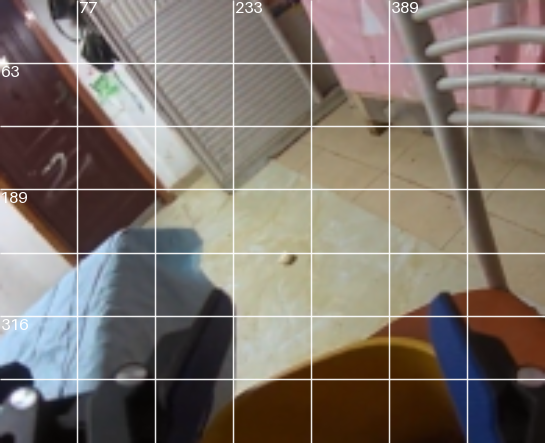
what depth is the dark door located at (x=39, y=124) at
2.20 metres.

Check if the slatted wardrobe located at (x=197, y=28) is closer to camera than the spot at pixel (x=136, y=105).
Yes.

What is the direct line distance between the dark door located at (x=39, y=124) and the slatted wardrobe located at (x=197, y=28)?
1.28 metres.

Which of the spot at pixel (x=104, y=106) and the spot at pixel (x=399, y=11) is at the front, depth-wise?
The spot at pixel (x=399, y=11).

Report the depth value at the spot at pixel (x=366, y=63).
1.37 metres.

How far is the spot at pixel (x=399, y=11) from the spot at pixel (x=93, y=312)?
0.37 metres.

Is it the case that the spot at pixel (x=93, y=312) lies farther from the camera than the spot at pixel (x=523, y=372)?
Yes.

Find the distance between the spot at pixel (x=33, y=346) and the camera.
0.32 metres.

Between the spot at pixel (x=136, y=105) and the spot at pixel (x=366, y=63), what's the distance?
1.61 metres.

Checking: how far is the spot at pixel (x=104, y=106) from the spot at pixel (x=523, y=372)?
2.63 metres.

